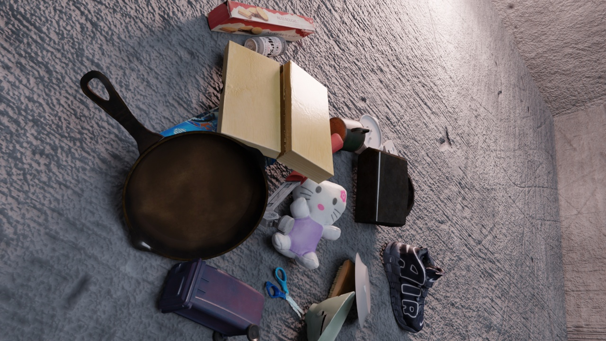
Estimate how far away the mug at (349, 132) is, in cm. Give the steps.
Edge pixels: (330, 130), (369, 130)
True size across the view ≈ 9.9 cm
Apparent size = 369 - 330 = 39 px
Focal length ≈ 430 px
Depth = focal length * true size / apparent size = 430 * 9.9 / 39 = 109.2 cm
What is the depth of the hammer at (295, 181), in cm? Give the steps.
Edge pixels: (337, 133), (278, 230)
True size across the view ≈ 24.4 cm
Apparent size = sqrt((337 - 278)^2 + (230 - 133)^2) = 114 px
Depth = focal length * true size / apparent size = 430 * 24.4 / 114 = 92.0 cm
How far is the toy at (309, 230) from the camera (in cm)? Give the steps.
Edge pixels: (335, 183), (299, 264)
True size across the view ≈ 19.3 cm
Apparent size = sqrt((335 - 299)^2 + (264 - 183)^2) = 89 px
Depth = focal length * true size / apparent size = 430 * 19.3 / 89 = 93.2 cm
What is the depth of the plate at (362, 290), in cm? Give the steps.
Edge pixels: (358, 252), (361, 328)
True size across the view ≈ 17.7 cm
Apparent size = sqrt((361 - 358)^2 + (328 - 252)^2) = 76 px
Depth = focal length * true size / apparent size = 430 * 17.7 / 76 = 100.1 cm
